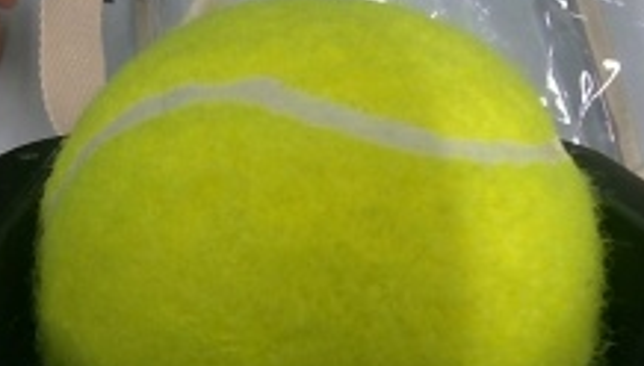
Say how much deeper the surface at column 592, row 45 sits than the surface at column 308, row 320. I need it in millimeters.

309

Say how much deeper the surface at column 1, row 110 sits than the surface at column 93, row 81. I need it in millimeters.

143

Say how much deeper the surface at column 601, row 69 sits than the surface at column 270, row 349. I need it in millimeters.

306

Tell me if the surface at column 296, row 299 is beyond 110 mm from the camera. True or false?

False

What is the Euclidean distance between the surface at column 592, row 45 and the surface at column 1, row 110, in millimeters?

323

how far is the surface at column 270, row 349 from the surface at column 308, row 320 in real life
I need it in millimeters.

4

